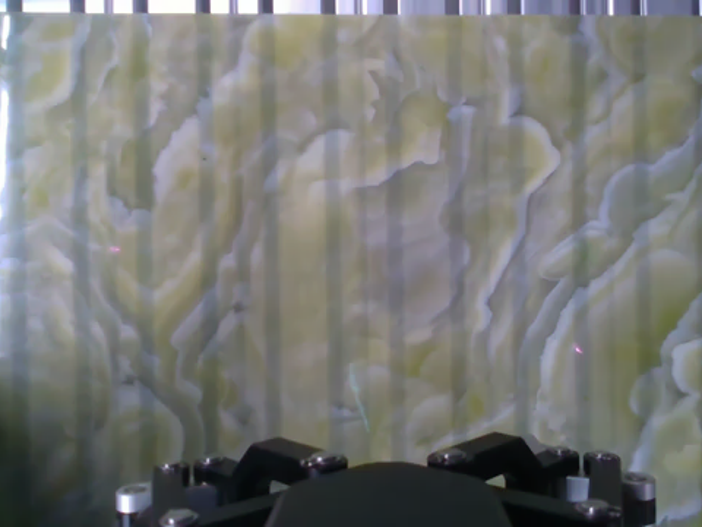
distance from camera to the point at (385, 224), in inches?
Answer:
16.8 in
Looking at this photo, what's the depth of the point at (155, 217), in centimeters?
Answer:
43.4 cm
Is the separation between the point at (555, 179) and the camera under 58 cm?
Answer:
yes
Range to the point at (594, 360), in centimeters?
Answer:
41.9 cm
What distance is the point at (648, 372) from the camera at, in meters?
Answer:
0.417 m
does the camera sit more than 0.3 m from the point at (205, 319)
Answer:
yes
